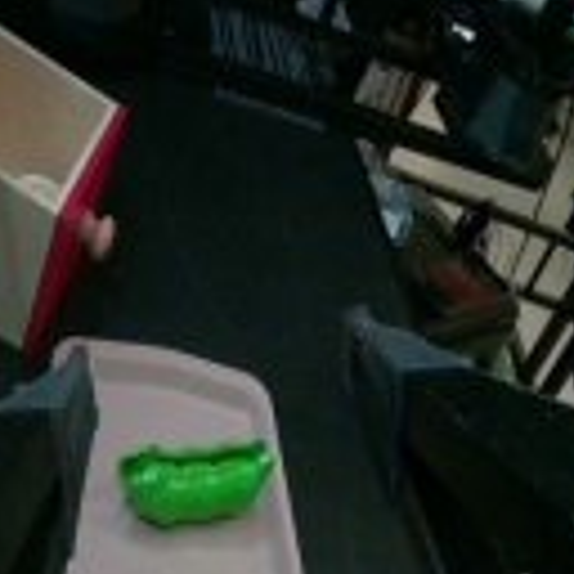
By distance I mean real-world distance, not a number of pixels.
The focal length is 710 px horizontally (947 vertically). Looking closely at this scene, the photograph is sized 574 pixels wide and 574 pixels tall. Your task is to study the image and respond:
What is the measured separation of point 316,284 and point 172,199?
13.1 centimetres

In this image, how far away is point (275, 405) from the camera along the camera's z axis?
496 millimetres

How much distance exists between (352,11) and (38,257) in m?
0.63

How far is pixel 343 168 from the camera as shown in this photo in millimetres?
721

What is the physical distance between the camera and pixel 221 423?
1.524 ft

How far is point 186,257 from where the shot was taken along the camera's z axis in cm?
54.7

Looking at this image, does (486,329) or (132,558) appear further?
(486,329)

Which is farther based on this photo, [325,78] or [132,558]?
[325,78]

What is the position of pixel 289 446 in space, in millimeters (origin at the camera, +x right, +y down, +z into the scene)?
(0, 80, 478)

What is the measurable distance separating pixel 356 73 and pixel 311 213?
0.989 ft

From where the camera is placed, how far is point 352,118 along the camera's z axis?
2.594 ft

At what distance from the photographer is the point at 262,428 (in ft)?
1.54

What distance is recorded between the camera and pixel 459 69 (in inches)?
34.69

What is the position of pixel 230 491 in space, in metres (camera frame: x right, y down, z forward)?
(-0.032, 0.087, 0.400)

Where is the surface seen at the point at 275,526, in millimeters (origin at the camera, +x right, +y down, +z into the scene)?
(-8, 107, 424)

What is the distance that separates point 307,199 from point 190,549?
326 mm

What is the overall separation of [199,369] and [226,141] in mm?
243

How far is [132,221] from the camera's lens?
546mm

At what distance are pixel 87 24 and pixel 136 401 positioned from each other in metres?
0.34

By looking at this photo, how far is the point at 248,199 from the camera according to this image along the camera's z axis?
627 millimetres
